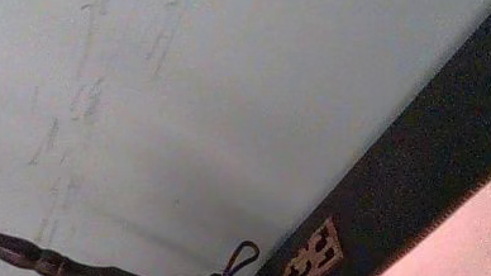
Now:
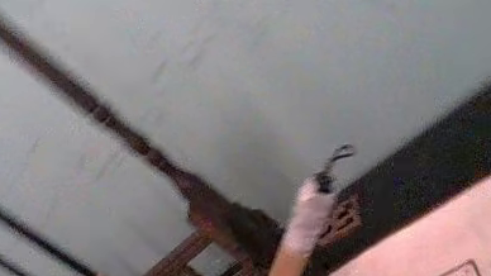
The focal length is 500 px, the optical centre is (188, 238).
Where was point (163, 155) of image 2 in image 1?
[65, 253]
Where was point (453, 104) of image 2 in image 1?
[422, 80]
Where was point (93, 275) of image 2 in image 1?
out of view
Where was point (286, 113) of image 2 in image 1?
[221, 140]
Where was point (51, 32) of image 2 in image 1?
out of view
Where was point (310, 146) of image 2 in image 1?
[262, 169]
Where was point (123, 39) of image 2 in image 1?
out of view
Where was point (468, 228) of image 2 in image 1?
[482, 256]
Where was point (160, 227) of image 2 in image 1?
out of view
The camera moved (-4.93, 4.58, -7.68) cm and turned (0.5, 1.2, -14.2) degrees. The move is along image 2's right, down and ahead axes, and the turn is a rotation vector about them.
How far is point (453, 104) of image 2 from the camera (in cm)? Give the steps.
Same point in image 1: (422, 80)
Lens distortion: small
Corrected for the turn = (422, 80) rotated by (-0.5, -1.2, 14.2) degrees = (439, 146)
Disparity in y = 146 - 104 = 42 px
Pixels from centre = 146 - 238 = -92 px
Depth = (focal length · move down - pixels from centre · move ahead) / disparity = (500 · 4.58 - (-92) · (-7.68)) / 42 = (2290 - 706.56) / 42 = 1583.44 / 42 = 37.7 cm
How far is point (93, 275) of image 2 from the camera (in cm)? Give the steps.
Same point in image 1: out of view, so can't triangulate
Depth by eye ≈ 35.3 cm
